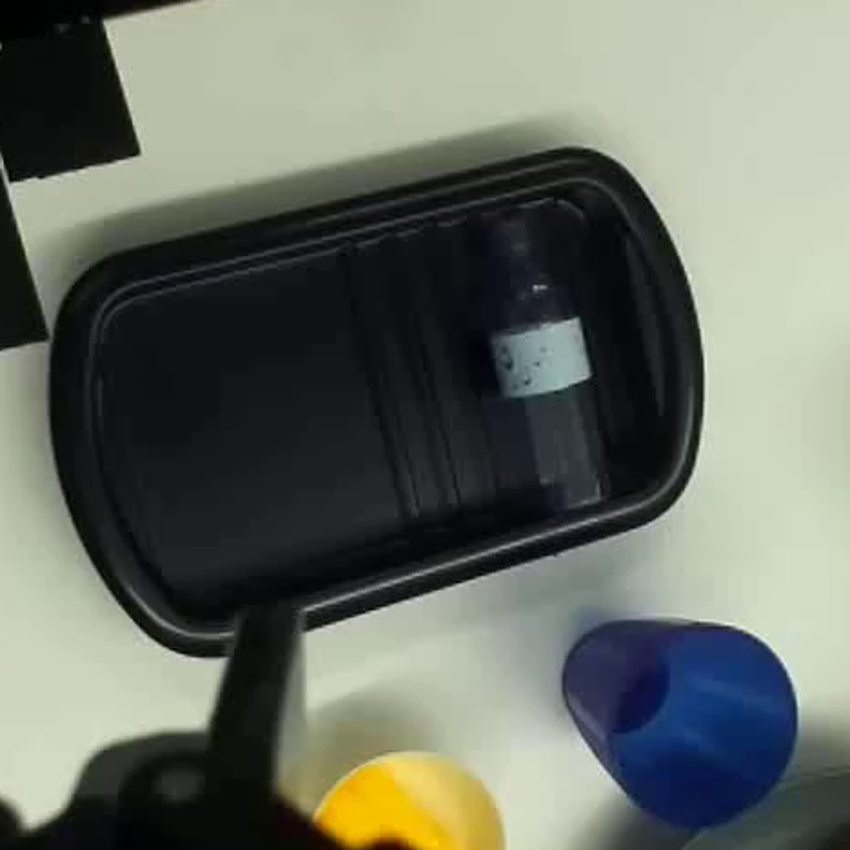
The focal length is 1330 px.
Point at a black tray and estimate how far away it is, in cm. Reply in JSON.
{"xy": [269, 371], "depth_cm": 51.9}
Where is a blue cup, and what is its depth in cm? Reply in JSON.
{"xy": [680, 698], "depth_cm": 49.2}
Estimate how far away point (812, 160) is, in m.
0.576
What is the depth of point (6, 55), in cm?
48.7
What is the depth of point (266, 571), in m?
0.526
